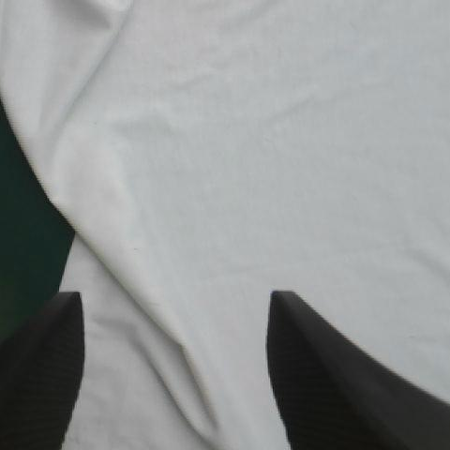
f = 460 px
Query: Sideways distance, fingertips to the fabric at pixel (232, 150)? Measure in m. Digits only. Positive means left.
Result: -0.038
Query: What is the remaining forward travel for the fingers to reach the fabric at pixel (232, 150)? Measure in m. Digits only.
Result: 0.200
